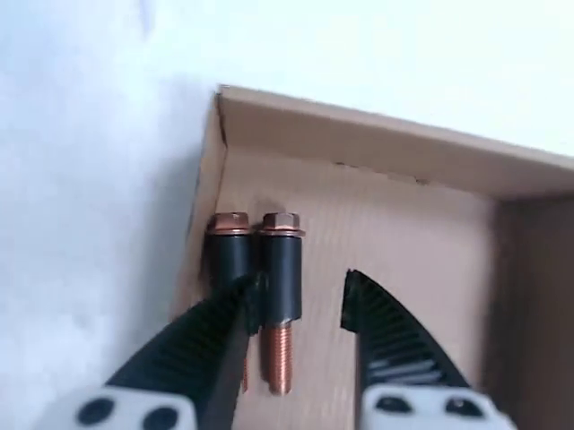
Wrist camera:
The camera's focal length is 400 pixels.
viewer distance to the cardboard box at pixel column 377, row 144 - 14.6 cm
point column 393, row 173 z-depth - 17.9 cm
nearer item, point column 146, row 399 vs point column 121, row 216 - point column 146, row 399
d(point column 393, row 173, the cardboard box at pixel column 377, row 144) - 3.6 cm
